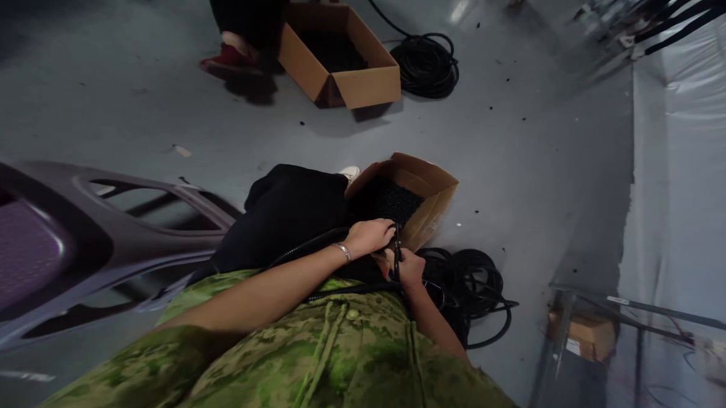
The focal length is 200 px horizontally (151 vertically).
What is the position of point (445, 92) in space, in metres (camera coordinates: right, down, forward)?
(0.503, -0.903, 1.109)

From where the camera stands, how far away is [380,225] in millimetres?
398

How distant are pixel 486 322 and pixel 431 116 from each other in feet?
4.759

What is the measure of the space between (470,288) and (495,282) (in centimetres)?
14.2

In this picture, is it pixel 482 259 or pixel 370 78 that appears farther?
pixel 482 259

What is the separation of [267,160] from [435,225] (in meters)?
0.761

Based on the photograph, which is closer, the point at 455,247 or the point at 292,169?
the point at 292,169

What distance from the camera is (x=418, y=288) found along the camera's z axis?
1.294 ft

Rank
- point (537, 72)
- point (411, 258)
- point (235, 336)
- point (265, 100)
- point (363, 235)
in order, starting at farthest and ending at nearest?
point (537, 72), point (265, 100), point (411, 258), point (363, 235), point (235, 336)

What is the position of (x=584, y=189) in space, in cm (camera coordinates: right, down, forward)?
(182.2, -15.6, 129.4)

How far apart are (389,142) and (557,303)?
1.608 meters

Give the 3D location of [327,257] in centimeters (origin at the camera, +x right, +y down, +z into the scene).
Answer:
(-5.2, 11.2, 32.6)

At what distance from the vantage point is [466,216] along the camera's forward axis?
0.988 meters

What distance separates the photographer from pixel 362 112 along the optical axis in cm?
98.5

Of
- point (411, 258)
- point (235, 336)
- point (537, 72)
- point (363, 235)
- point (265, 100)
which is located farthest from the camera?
point (537, 72)

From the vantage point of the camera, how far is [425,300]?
37.3cm

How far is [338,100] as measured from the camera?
0.906 metres

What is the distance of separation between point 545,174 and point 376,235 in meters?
1.621

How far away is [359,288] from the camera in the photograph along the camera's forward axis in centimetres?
34.1

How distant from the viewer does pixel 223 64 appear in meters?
0.716

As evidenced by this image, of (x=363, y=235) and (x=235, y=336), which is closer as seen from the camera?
(x=235, y=336)

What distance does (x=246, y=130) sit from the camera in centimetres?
88.0

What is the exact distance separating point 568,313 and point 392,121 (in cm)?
170.1
